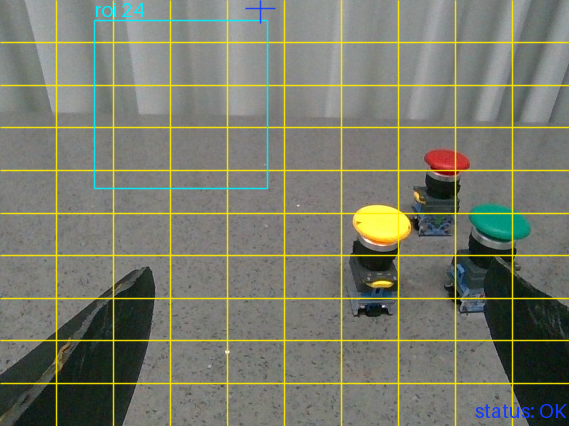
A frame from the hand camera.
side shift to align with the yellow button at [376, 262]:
Right: 6.0 centimetres
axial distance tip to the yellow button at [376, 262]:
13.4 centimetres
